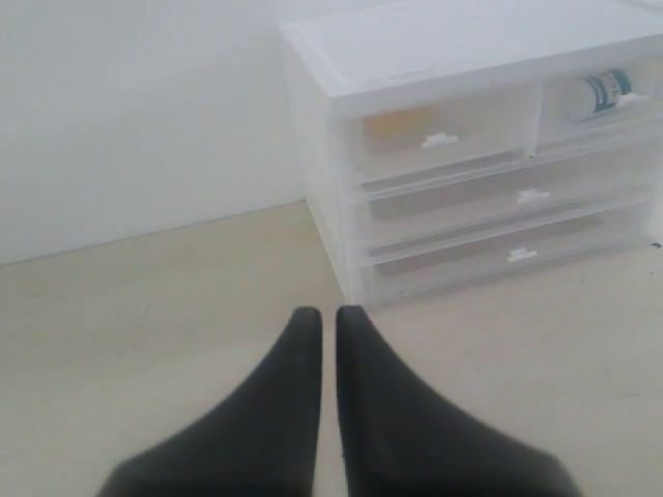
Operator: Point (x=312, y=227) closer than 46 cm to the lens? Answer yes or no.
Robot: No
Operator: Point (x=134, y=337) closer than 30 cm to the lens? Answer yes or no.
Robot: No
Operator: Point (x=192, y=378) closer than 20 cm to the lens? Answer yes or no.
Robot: No
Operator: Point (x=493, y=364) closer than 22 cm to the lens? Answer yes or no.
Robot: No
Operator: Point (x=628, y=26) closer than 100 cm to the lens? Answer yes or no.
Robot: Yes
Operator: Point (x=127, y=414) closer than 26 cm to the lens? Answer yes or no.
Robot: No
